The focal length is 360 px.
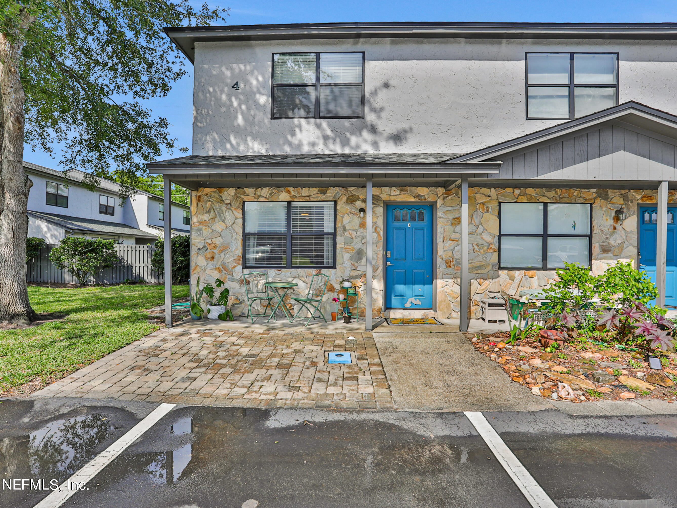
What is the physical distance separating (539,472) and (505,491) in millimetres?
387

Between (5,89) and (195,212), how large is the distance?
12.5 ft

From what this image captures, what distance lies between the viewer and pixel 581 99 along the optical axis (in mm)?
7587

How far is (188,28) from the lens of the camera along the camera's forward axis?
746 cm

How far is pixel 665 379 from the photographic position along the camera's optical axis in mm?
4078

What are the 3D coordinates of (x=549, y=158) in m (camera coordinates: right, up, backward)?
(3.57, 1.62, -6.18)

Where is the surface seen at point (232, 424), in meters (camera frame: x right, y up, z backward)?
(-0.94, -1.51, -3.21)

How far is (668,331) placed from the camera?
187 inches

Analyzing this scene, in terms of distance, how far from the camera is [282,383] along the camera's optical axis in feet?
13.5

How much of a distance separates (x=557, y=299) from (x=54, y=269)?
16.6 meters

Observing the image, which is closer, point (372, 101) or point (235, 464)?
point (235, 464)

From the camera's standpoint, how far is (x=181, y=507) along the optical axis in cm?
219

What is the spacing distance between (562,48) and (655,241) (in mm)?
4415

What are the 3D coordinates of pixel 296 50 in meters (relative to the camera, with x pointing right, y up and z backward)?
(-0.90, 4.33, -7.70)

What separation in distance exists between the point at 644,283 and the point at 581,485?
414 cm

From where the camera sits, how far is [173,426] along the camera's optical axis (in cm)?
315

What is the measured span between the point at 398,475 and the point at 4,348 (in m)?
5.92

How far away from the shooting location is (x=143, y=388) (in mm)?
3927

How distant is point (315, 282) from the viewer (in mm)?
7539

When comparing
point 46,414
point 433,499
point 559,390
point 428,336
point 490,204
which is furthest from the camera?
point 490,204

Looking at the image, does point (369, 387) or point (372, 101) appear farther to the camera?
point (372, 101)

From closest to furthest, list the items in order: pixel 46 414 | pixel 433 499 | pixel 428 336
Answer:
pixel 433 499
pixel 46 414
pixel 428 336

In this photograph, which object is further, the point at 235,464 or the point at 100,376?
the point at 100,376
